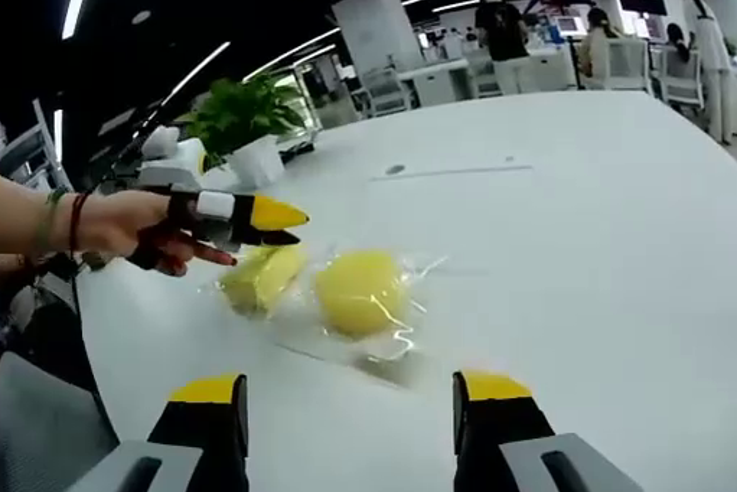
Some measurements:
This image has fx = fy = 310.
Find the true width of the round block at pixel [362, 292]. Answer: 7.6 centimetres.
For my depth test, please say which of the potted plant at pixel [240, 119] and the round block at pixel [362, 292] is the farther object. Answer: The potted plant.
Let me know the depth of the square block at pixel [258, 277]. Answer: 33.5 centimetres.
